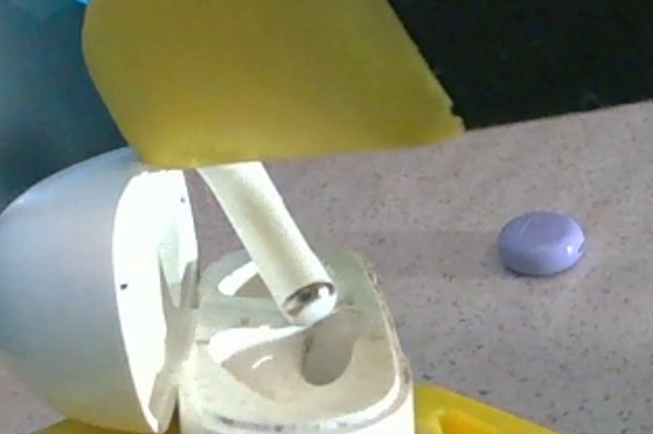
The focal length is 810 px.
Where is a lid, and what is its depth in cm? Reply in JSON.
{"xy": [88, 277], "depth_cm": 6.4}
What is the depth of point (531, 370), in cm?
40.7
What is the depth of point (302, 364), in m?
0.07
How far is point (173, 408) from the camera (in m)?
0.07
